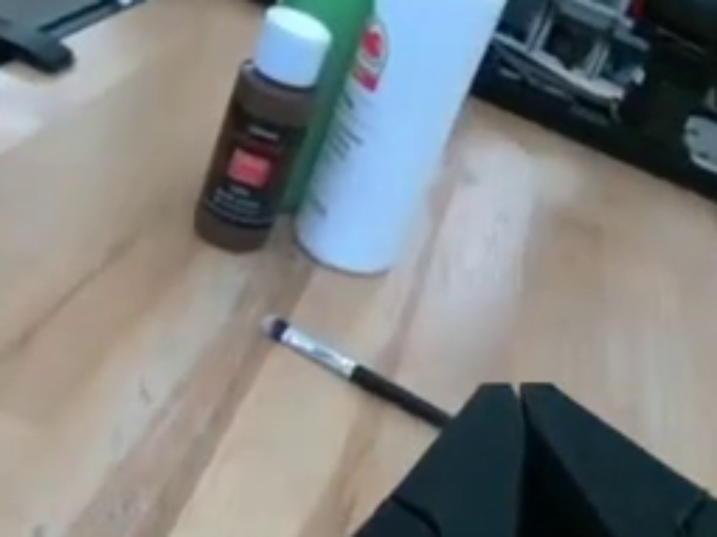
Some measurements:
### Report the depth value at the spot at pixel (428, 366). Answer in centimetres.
36.6 centimetres

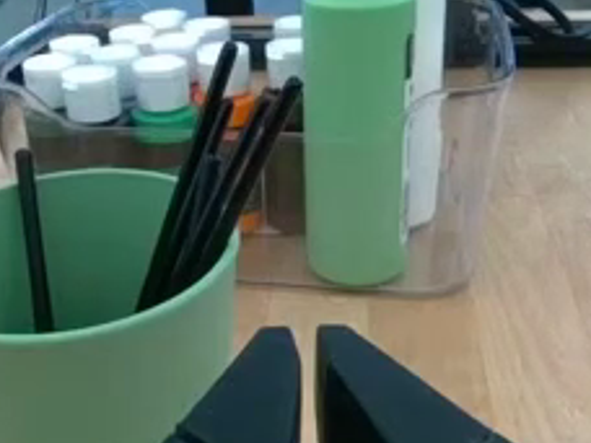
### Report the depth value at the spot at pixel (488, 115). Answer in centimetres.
37.5 centimetres

